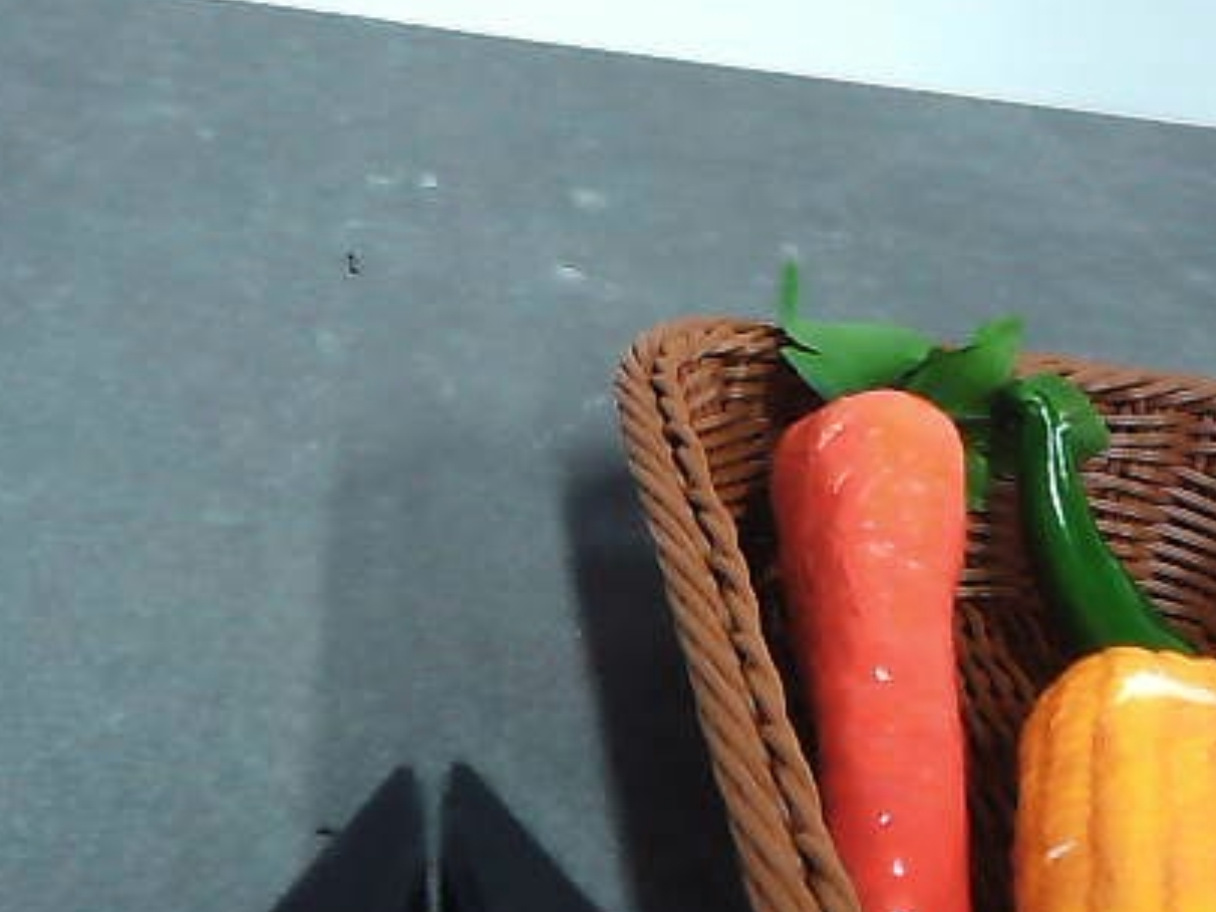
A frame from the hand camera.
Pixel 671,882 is 0.0 centimeters above the table.
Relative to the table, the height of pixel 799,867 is 6.6 centimeters.
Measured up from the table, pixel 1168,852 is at 5.9 centimeters.
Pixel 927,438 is 7.1 centimeters above the table.
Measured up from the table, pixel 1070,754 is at 5.2 centimeters.
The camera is 21.4 centimeters above the table.
